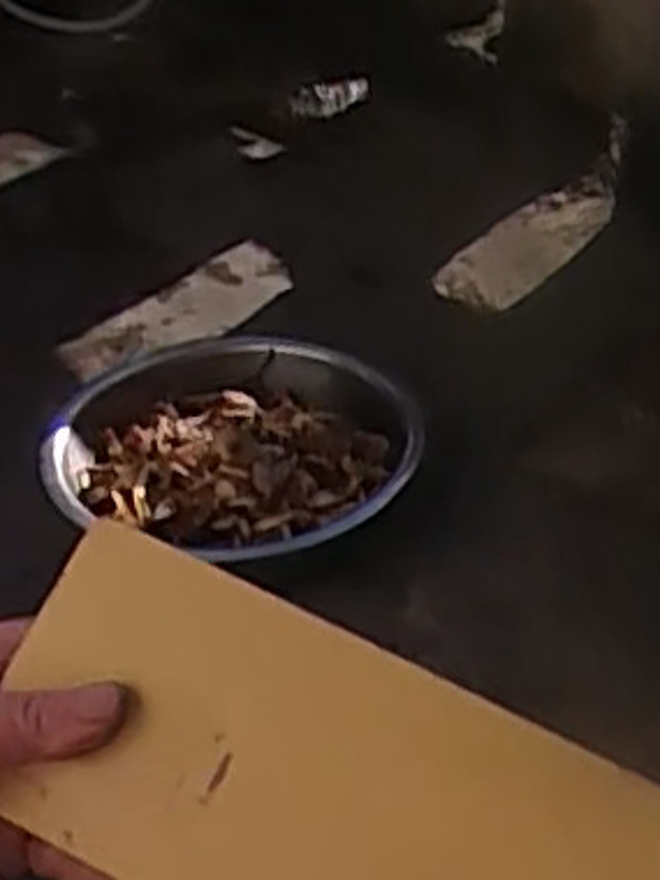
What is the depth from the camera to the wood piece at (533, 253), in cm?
178.9
